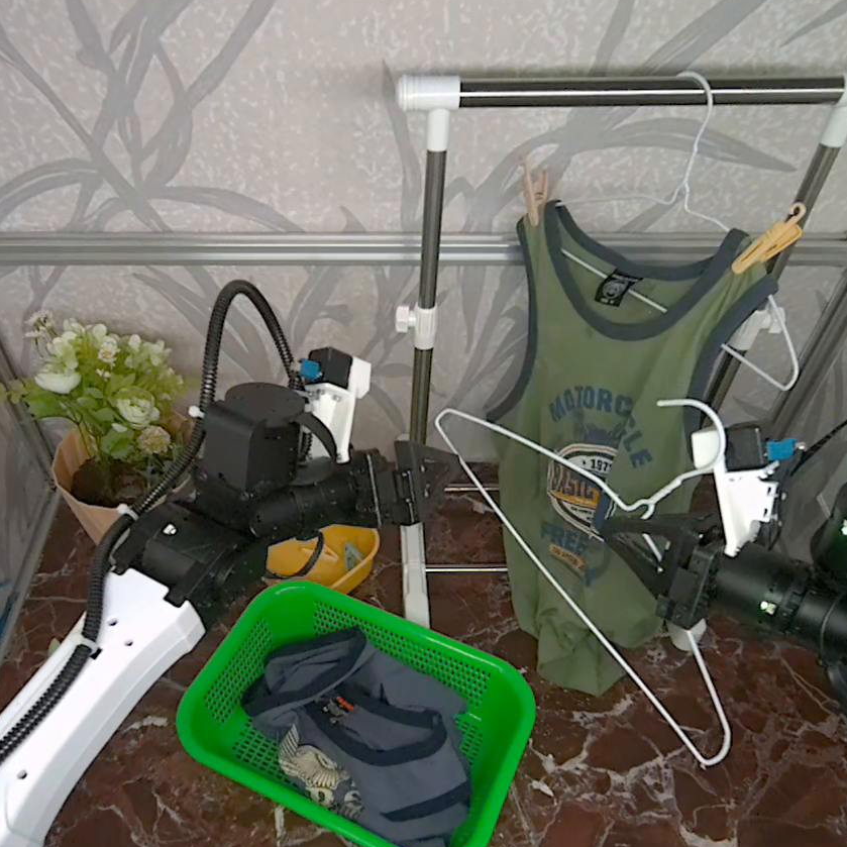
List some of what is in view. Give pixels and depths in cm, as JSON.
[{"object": "wooden clothespin", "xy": [783, 234], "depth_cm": 64.6}, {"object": "navy blue tank top", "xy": [381, 741], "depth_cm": 81.4}, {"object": "green plastic basket", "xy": [495, 699], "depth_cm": 88.5}]
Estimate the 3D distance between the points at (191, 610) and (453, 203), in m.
0.689
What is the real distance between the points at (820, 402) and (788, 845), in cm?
64.3
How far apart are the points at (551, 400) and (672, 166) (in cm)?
31.3
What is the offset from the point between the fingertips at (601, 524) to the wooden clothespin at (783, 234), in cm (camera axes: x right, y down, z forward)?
16.9, -25.2, 3.4
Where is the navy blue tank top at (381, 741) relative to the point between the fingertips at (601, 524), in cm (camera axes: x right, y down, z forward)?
-17.9, 23.6, 20.2
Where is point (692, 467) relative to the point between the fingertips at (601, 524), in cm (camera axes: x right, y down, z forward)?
4.2, -4.0, -7.6
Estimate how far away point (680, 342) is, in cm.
74.1
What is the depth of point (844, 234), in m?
0.958
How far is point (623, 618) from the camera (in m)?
0.934
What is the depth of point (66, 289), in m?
1.021
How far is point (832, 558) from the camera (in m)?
0.470
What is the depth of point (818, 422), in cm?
112.6
